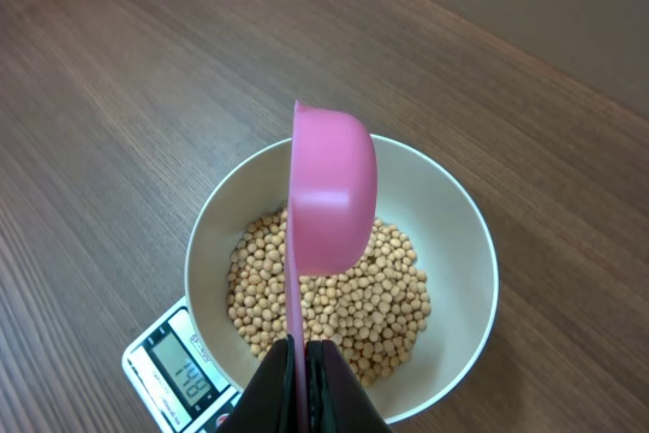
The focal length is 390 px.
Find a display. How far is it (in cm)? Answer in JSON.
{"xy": [180, 367], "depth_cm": 26.9}
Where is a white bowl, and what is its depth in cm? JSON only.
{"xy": [426, 205], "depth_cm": 24.8}
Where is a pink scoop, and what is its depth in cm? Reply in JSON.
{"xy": [332, 179], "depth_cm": 13.0}
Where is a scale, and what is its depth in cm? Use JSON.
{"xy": [188, 395], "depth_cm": 26.1}
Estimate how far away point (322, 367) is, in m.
0.078
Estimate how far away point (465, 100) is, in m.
0.385
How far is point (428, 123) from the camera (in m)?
0.375
